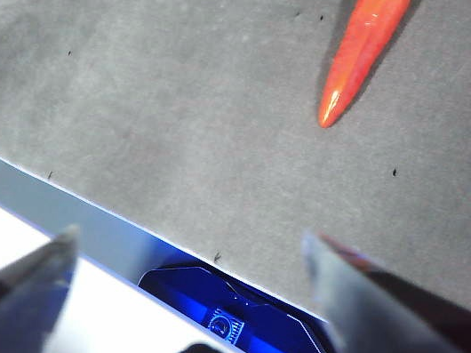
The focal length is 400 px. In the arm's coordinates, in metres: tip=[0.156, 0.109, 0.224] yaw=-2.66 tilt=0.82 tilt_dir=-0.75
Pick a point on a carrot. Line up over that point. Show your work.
Carrot: pixel (365, 37)
Going straight down, the gripper lands at: (282, 291)
Offset right in the image ~ 0.088 m
Offset up in the image ~ 0.194 m
Image right, in the arm's axes = (cos(yaw), sin(yaw)) = (cos(-2.66), sin(-2.66)) = (-0.886, -0.463)
Image up, in the arm's axes = (-sin(yaw), cos(yaw)) = (0.463, -0.886)
Move = offset right * image right + offset up * image up = 0.088 * (-0.886, -0.463) + 0.194 * (0.463, -0.886) = (0.012, -0.213) m
New position = tip + move = (0.156, 0.109) + (0.012, -0.213) = (0.168, -0.104) m
Distance to move = sqrt(0.012**2 + (-0.213)**2) = 0.213 m
Lined up to begin with (within 0.02 m)? 0.213 >= 0.02, so no
